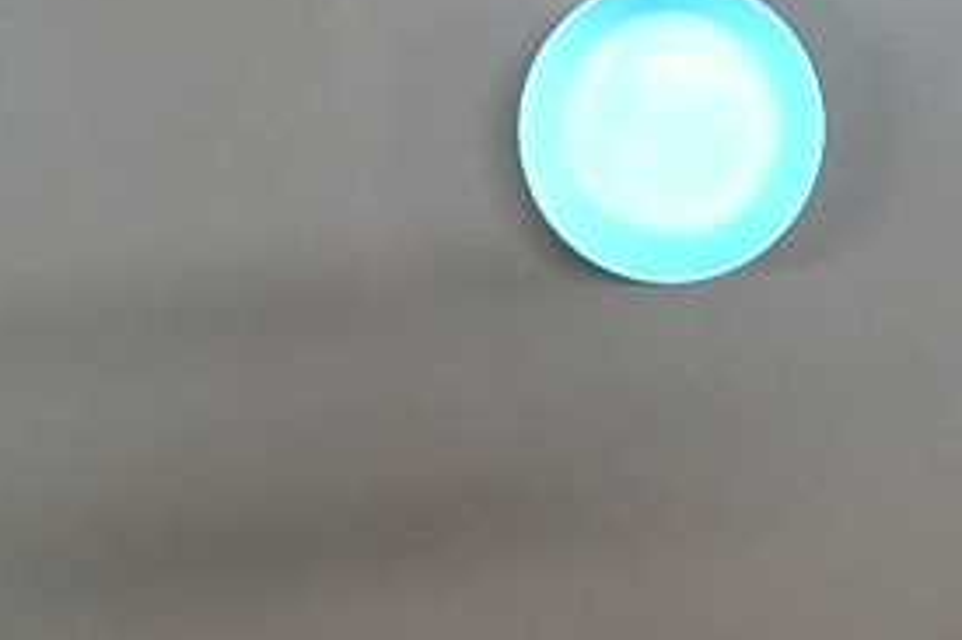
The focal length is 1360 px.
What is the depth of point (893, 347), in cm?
58.7
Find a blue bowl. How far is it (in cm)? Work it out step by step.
Location: (676, 120)
Opposite edges: (519, 129), (823, 129)
Apparent size = 823 - 519 = 304 px
Real size ≈ 12.3 cm
Distance from the camera = focal length · real size / apparent size = 1360 · 12.3 / 304 = 55.0 cm
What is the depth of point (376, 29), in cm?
56.5
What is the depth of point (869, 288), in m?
0.582
